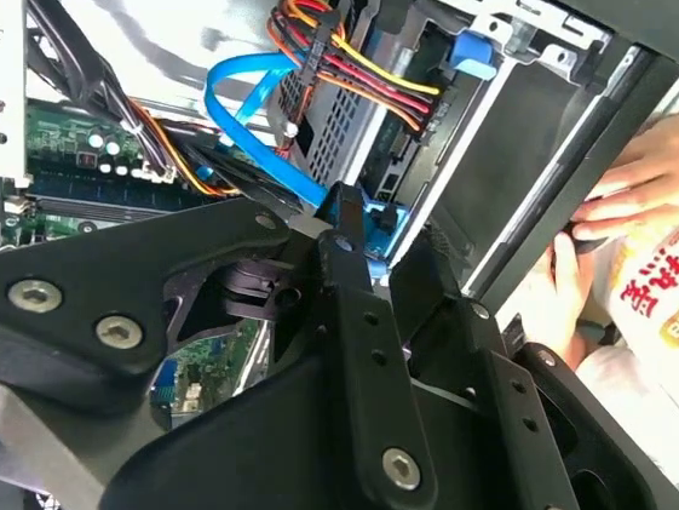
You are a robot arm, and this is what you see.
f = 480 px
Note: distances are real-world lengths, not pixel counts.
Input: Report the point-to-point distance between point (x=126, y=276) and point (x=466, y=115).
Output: Somewhere around 6.2 in.
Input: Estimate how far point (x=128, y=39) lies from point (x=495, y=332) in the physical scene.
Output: Looks like 10.6 in.
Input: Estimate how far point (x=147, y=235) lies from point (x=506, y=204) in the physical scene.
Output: Estimated: 7.3 in.
